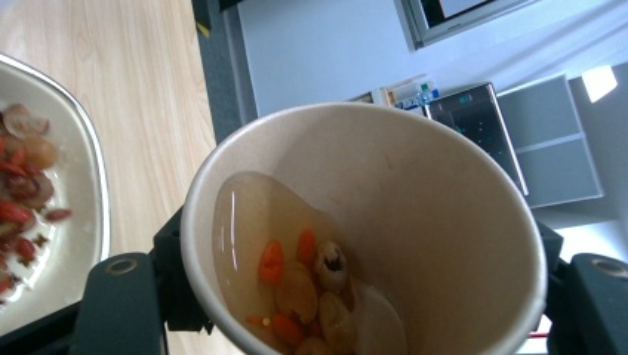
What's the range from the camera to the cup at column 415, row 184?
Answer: 0.10 m
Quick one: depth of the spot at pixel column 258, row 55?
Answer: 1.69 m
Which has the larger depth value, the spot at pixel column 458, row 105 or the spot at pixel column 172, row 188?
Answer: the spot at pixel column 458, row 105
